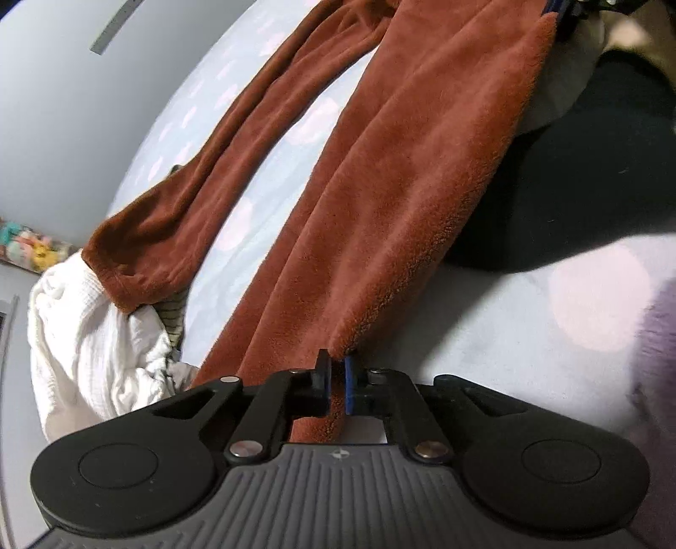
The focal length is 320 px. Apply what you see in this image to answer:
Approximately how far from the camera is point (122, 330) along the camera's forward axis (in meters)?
0.310

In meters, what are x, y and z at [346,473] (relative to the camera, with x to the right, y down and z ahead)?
(0.001, 0.039, 0.053)

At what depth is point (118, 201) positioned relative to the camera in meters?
0.927

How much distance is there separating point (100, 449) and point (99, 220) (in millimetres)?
2050

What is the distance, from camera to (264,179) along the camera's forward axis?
33.7 cm

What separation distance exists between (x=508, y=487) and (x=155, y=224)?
1.461 feet

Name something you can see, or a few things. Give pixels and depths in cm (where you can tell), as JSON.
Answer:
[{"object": "sweater", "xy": [380, 203]}, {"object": "bed", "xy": [486, 321], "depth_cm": 16.7}]

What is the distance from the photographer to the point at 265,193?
32.7cm

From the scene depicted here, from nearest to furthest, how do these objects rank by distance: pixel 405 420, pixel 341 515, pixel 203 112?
pixel 341 515 → pixel 405 420 → pixel 203 112

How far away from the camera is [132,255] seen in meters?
0.348

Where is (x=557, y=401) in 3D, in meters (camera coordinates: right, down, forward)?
(0.119, 0.070, 0.129)

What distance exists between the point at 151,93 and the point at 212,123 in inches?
47.92

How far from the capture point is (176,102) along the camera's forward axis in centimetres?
83.4

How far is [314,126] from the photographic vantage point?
310mm

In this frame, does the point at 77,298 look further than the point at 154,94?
No

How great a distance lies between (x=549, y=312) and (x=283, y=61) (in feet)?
1.450

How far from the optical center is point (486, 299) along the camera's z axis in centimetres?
17.0

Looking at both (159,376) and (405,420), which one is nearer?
(405,420)
